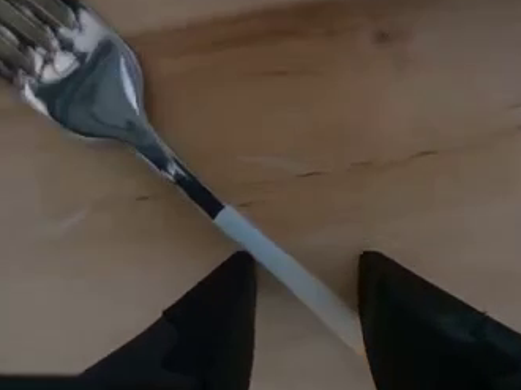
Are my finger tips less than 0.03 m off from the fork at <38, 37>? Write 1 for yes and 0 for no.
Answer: 0
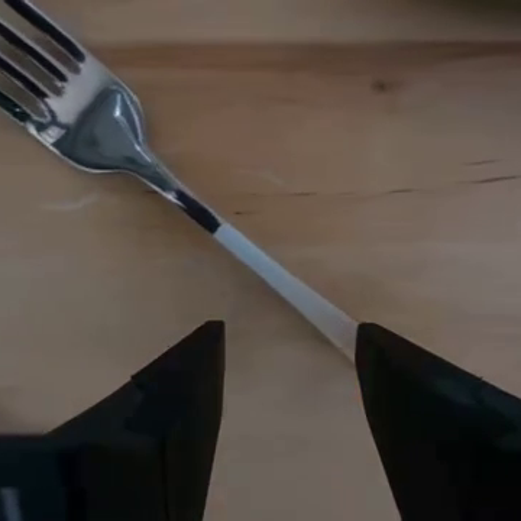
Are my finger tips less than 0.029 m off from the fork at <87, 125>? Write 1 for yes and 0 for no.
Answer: 0
